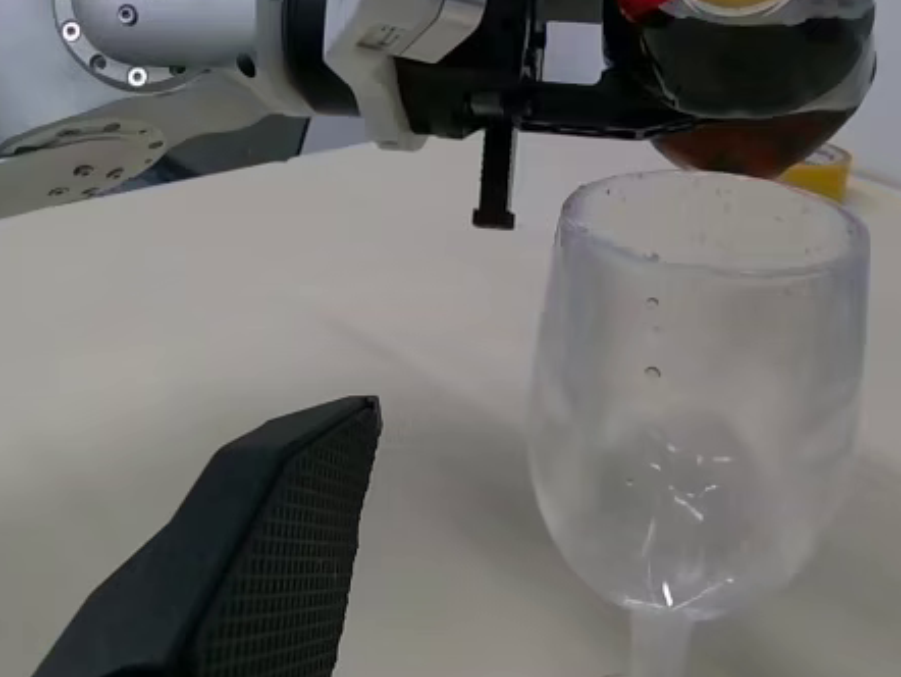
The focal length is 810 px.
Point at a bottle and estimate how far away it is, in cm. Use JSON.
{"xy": [743, 3], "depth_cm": 18.5}
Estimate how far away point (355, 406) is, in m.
0.097
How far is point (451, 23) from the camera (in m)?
0.195
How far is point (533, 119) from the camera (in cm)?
24.2
